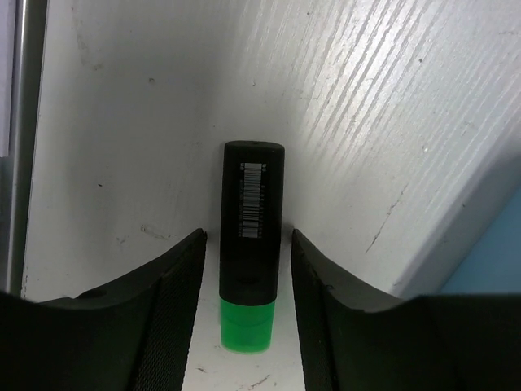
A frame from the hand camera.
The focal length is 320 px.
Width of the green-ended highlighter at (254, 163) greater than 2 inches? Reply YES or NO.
NO
